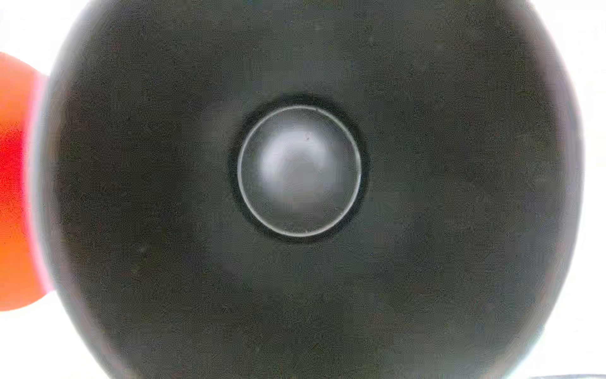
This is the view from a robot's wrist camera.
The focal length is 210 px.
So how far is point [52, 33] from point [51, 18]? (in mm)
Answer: 11 millimeters
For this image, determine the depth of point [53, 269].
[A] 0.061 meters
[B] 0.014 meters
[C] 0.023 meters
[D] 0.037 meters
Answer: A
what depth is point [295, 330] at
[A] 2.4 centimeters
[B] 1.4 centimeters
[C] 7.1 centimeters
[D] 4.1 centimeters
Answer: C
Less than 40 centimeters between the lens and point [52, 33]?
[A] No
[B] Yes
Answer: B
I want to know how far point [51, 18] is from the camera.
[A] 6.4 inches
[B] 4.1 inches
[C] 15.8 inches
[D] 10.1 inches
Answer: A
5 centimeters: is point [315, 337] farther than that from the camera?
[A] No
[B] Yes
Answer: B
